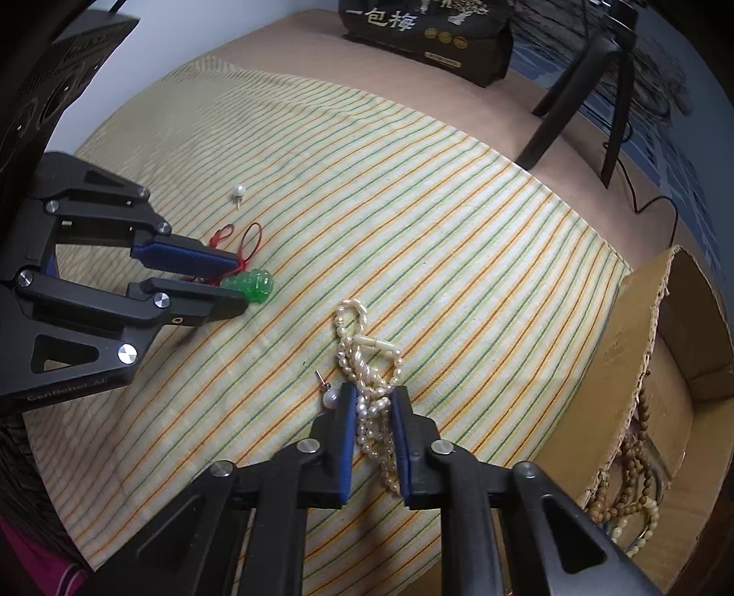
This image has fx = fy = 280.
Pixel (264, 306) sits 5.2in from the camera.
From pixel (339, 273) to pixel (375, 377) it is 2.1in.
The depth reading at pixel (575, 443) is 3.3in.
